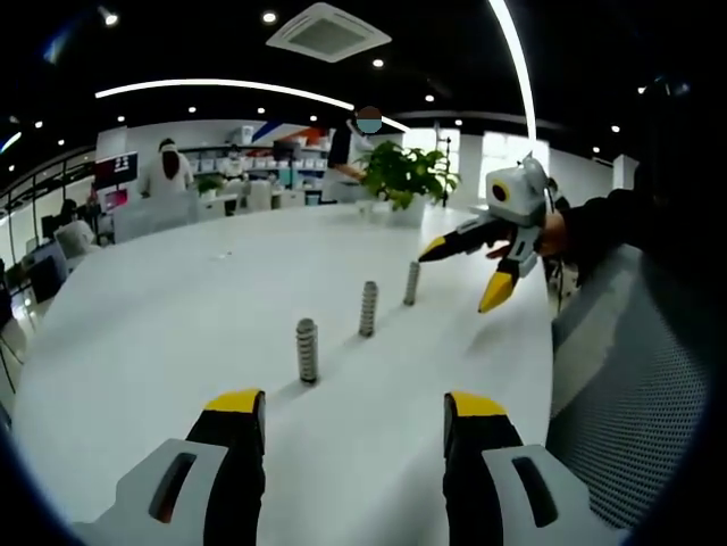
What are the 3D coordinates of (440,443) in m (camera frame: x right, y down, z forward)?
(0.055, 0.113, 0.134)

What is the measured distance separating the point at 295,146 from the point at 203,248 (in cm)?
372.0

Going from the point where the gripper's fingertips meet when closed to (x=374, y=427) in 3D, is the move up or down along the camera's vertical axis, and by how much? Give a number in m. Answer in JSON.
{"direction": "down", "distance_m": 0.045}

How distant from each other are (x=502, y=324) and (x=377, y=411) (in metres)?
0.218

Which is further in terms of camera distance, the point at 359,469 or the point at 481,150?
the point at 481,150

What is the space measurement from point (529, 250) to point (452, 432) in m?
0.233

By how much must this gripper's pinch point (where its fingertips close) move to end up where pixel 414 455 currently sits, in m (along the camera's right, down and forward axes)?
(0.031, 0.056, 0.010)

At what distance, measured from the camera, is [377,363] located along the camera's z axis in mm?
213

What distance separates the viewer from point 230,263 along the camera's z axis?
1.405 feet

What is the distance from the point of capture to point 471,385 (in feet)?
0.611

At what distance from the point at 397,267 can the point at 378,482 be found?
1.256 feet

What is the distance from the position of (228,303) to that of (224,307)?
0.56 inches

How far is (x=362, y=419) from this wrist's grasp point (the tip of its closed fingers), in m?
0.057

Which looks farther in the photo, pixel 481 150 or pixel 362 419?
pixel 481 150

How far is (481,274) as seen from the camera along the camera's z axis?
456 mm

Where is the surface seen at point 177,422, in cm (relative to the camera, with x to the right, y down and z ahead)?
(-13.8, 10.6, 11.7)

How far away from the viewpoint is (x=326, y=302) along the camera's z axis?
0.315 metres

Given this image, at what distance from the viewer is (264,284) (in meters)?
0.351

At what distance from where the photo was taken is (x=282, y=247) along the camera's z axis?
0.541m

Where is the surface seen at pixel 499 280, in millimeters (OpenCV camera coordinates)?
(144, -1, 221)

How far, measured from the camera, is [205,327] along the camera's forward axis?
234 mm

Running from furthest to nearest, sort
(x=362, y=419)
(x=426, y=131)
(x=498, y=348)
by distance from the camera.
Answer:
(x=426, y=131)
(x=498, y=348)
(x=362, y=419)

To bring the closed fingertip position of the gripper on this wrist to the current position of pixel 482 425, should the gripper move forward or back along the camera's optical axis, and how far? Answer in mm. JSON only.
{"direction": "back", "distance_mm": 43}

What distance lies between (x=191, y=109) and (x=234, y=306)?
4956 millimetres

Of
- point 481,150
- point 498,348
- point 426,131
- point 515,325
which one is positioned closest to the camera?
point 498,348

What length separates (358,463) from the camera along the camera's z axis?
120 millimetres
